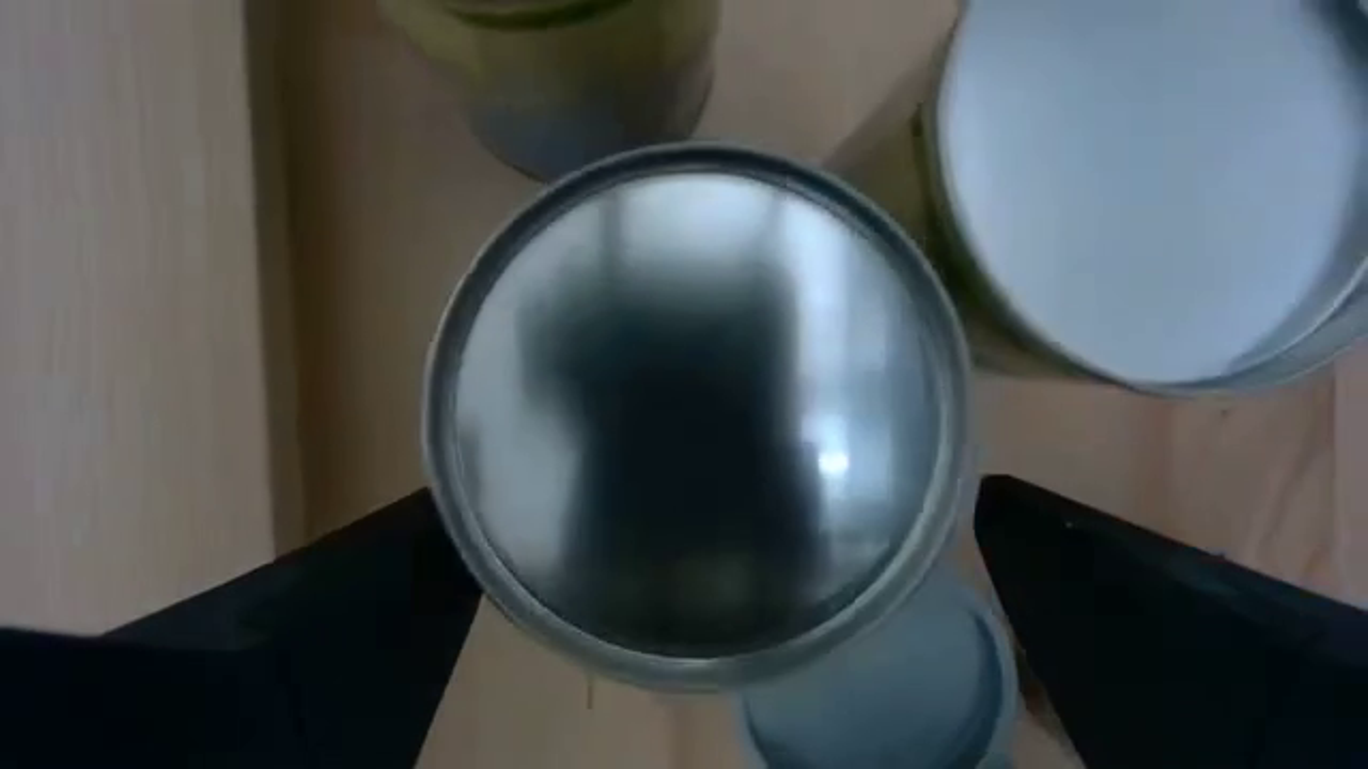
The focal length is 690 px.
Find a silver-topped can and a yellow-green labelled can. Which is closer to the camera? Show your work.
Silver-topped can: pixel (695, 406), depth: about 7.7 cm
Yellow-green labelled can: pixel (578, 63), depth: about 10.5 cm
Depths: 7.7 < 10.5
Answer: silver-topped can
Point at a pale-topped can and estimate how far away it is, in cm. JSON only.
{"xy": [1157, 193], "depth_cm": 7.9}
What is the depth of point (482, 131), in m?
0.15
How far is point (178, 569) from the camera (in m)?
0.13
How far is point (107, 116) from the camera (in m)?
0.13
